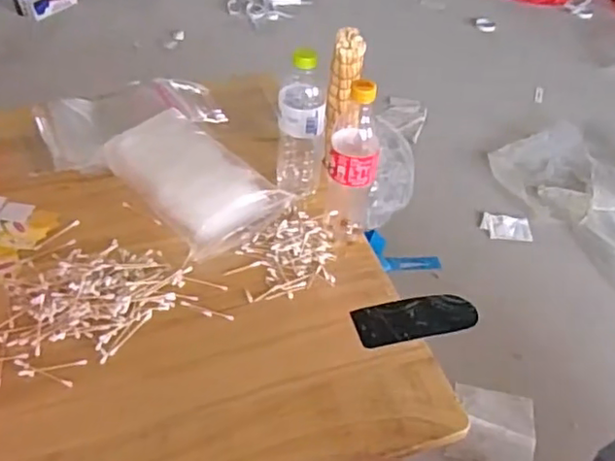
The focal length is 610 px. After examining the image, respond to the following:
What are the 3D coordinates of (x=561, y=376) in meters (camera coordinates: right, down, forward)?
(0.527, 0.303, 1.257)

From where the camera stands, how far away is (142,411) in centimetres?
66.0

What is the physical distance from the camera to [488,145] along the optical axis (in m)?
1.74

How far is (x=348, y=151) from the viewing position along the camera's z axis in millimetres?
730

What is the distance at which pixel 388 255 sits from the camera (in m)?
1.53

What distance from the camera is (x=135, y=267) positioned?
779 mm

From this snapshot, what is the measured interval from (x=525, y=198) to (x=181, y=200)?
1105mm

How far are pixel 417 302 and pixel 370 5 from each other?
183.2 centimetres

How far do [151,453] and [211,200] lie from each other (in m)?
0.35

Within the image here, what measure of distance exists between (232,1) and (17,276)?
1787 mm

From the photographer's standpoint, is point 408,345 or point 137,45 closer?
point 408,345

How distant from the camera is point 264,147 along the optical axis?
3.278ft

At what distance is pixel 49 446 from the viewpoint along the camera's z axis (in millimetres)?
620

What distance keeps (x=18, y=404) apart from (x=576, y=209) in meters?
1.43

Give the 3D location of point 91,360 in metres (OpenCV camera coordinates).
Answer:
(-0.245, 0.148, 0.692)

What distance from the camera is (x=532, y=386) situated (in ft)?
4.13

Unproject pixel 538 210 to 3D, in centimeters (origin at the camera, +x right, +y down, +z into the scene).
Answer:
(61.7, -5.4, 161.9)

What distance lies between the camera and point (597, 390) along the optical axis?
4.035 ft

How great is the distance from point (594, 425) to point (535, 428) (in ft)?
0.36

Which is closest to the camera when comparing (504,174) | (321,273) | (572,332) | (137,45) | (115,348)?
(115,348)

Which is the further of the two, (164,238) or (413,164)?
(413,164)

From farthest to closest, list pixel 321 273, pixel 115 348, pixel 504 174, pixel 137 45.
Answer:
pixel 137 45
pixel 504 174
pixel 321 273
pixel 115 348
